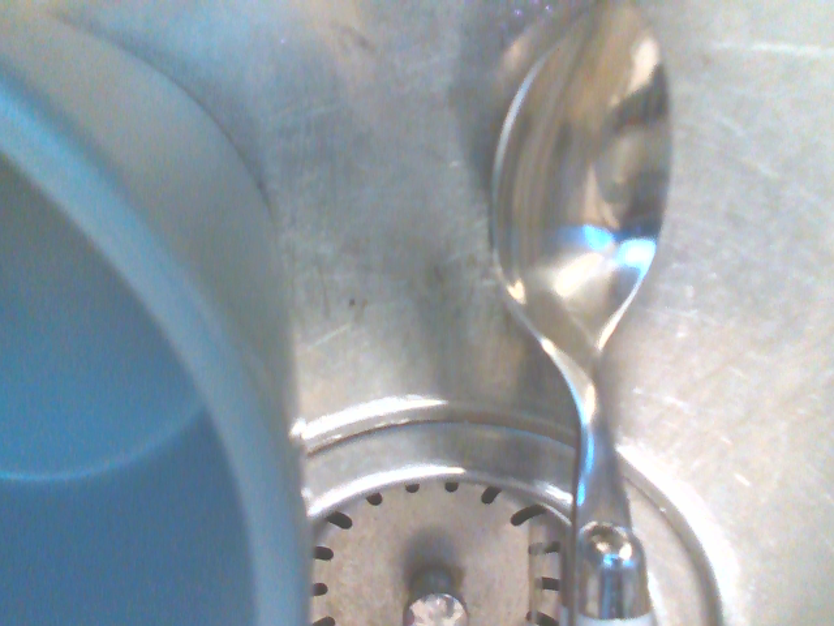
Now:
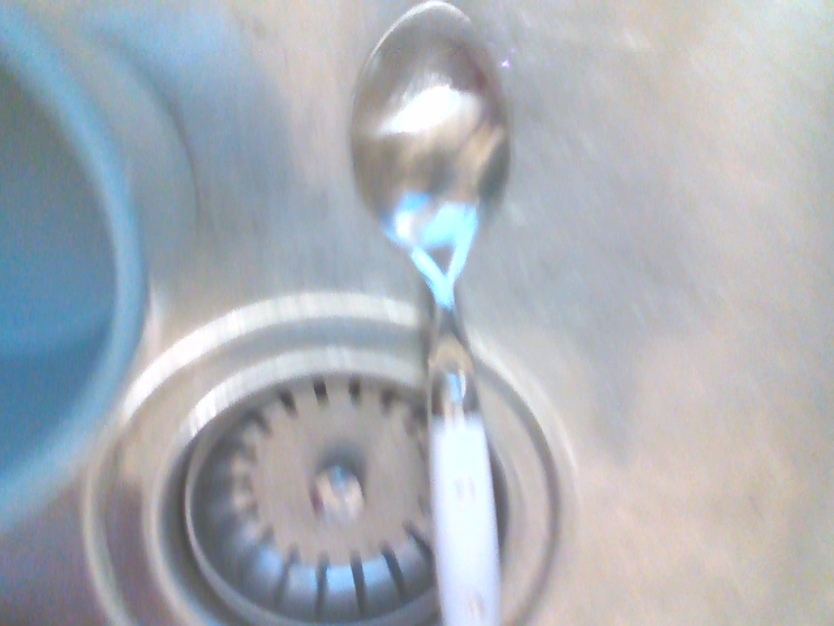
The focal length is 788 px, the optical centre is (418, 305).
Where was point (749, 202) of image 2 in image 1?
out of view
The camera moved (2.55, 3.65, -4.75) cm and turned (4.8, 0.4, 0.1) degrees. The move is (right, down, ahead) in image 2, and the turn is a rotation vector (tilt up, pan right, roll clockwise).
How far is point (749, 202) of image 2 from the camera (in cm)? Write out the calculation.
In image 1: out of view, so can't triangulate
Depth: about 19.0 cm
